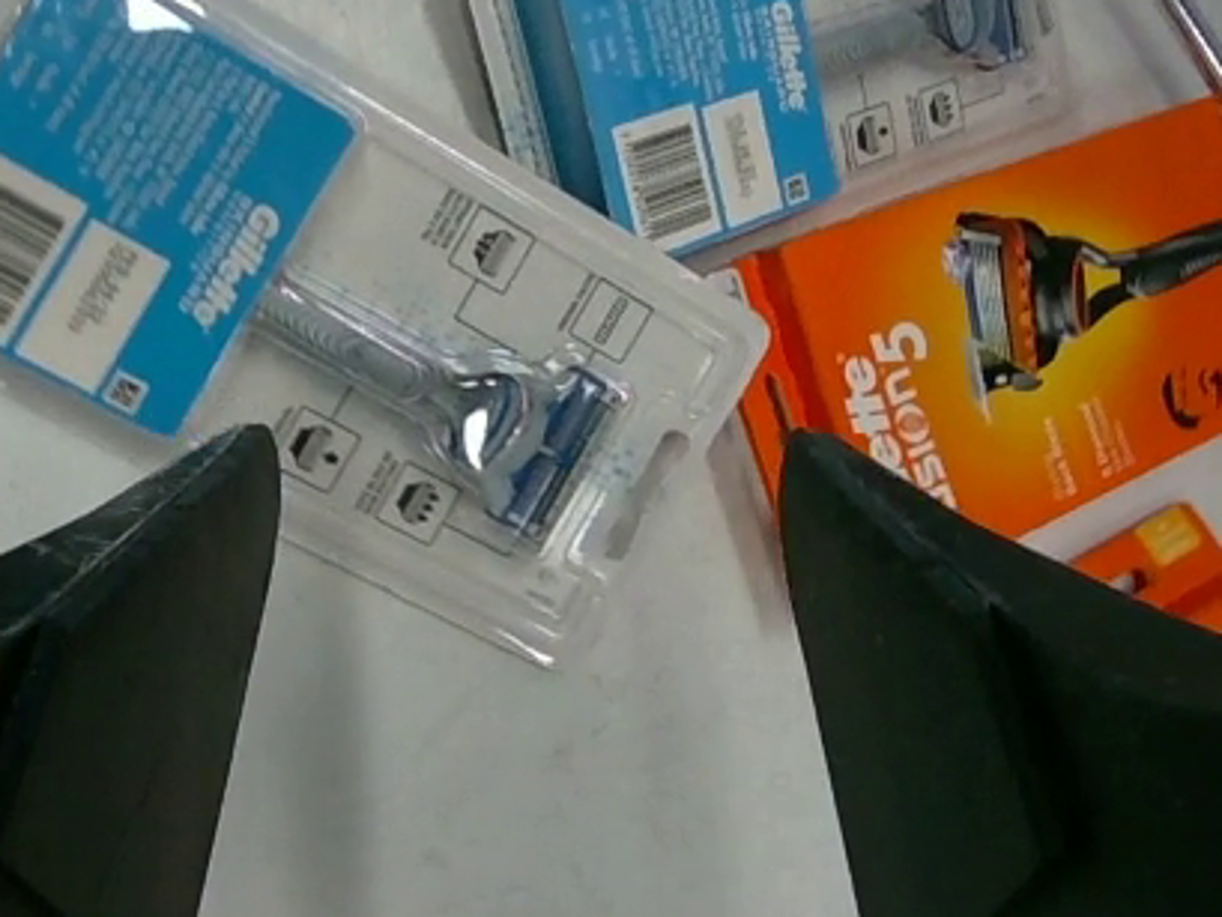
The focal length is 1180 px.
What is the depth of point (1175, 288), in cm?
35.1
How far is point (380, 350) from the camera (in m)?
0.269
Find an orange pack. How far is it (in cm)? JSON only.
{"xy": [1029, 333], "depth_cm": 33.1}
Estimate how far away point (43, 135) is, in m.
0.239
